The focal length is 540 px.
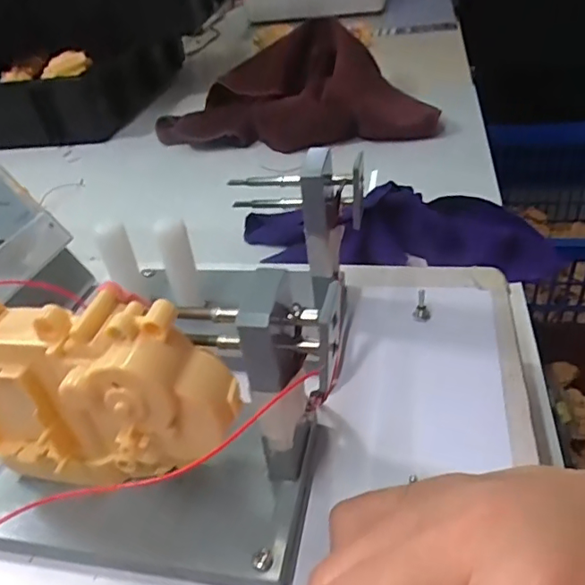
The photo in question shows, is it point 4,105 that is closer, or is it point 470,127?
point 470,127

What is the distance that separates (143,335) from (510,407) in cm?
15.0

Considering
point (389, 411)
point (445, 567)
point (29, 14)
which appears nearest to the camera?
point (445, 567)

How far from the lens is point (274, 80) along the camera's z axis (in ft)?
2.58

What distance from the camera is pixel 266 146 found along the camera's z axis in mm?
664

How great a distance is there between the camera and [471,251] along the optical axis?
1.381 ft

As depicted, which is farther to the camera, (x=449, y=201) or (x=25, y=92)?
(x=25, y=92)

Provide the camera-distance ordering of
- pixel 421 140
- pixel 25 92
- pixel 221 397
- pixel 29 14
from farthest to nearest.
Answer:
pixel 29 14 > pixel 25 92 > pixel 421 140 > pixel 221 397

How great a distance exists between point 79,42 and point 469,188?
0.60m

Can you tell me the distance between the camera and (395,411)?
0.22 meters

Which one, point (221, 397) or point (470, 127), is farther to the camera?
point (470, 127)

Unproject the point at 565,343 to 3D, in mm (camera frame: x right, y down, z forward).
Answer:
(573, 106, 1130)

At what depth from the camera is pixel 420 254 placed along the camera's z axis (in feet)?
1.42

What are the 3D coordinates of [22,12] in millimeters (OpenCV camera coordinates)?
(-391, -406, 781)

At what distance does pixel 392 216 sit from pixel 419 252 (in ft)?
0.12

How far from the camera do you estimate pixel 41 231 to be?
296 millimetres

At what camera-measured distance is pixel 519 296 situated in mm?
393

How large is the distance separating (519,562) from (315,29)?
69.9cm

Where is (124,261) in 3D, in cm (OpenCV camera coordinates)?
(-8.4, -1.5, 27.0)

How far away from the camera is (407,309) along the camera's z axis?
27.6 centimetres

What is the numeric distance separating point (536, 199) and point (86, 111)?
140.2 cm

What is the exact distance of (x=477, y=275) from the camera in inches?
11.44

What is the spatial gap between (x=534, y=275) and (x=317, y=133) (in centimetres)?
32.7
